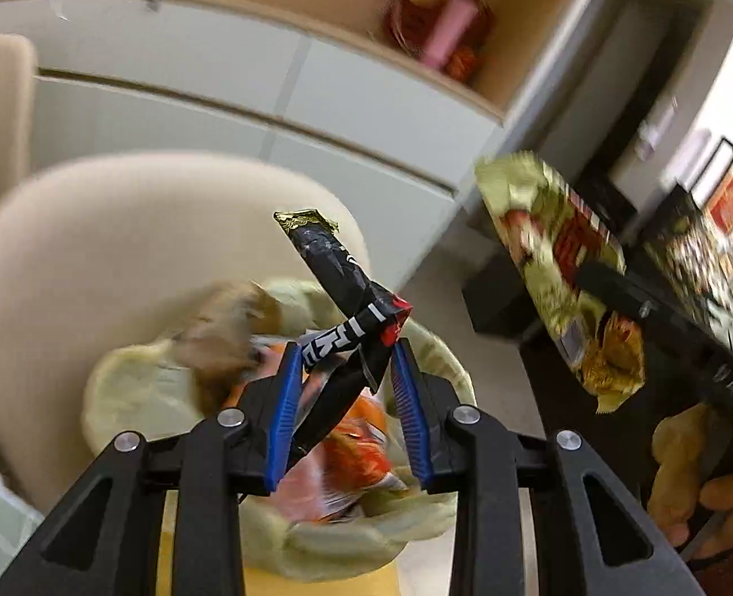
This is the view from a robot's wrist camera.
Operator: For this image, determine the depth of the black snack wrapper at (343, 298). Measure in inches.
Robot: It's roughly 4.8 in from the lens.
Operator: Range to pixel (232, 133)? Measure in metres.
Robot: Its depth is about 0.579 m.
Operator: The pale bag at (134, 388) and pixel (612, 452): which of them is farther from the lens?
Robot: The farther one is pixel (612, 452).
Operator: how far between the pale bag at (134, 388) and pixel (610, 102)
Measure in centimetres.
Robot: Close to 290.2 cm.
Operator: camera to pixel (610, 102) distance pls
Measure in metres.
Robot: About 1.765 m from the camera.
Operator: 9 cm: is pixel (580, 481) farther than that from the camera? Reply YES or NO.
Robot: NO
